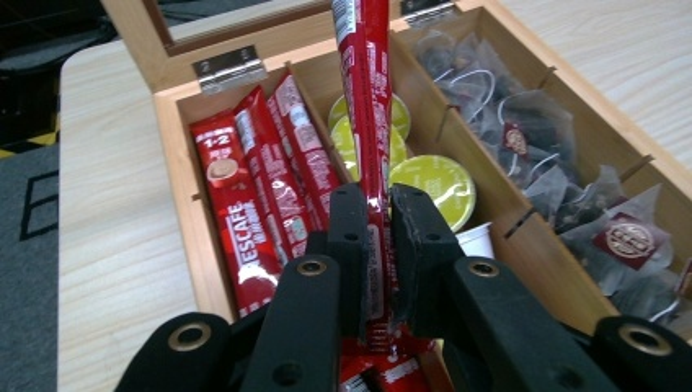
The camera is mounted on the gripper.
> From the camera, how far is the spot at pixel 137,102?
~30.1 centimetres
> Check the photo: how much farther is the spot at pixel 8,154 than the spot at pixel 116,291?
~82.9 centimetres
> From this vantage point, how far off is the spot at pixel 137,253?
~23.2 centimetres
